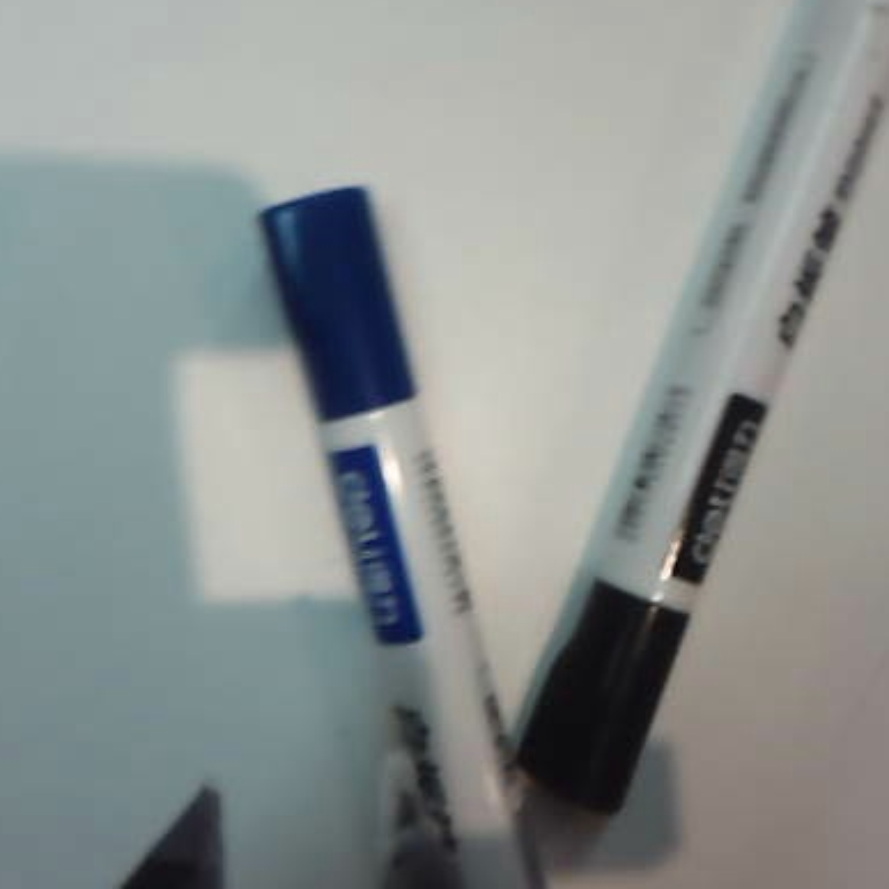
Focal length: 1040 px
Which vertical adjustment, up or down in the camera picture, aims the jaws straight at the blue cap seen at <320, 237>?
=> up
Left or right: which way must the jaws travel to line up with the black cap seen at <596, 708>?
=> right
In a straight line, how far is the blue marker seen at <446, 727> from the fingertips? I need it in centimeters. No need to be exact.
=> 6 cm
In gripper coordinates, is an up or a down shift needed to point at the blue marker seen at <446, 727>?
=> down
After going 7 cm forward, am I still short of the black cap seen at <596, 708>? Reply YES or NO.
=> NO
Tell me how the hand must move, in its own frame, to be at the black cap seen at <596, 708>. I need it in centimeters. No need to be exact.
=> 4 cm right, then 3 cm down, then 5 cm forward
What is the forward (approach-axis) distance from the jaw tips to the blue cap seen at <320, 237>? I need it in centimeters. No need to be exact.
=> 7 cm
